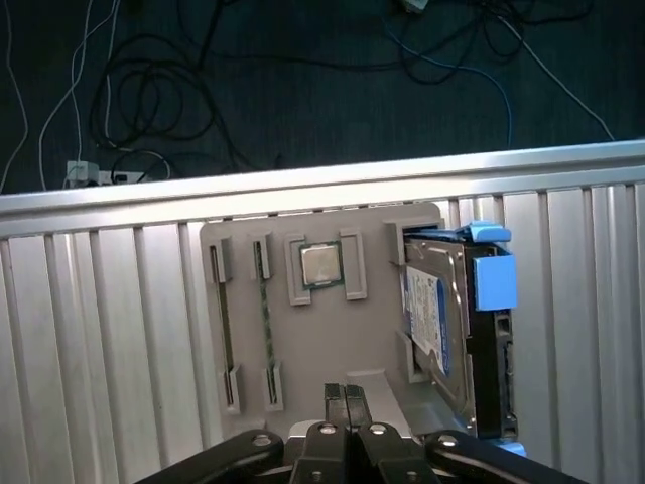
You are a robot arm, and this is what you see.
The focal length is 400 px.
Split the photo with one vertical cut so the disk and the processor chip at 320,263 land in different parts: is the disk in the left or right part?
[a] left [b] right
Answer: b
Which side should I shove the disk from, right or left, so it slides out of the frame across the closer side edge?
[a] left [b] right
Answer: a
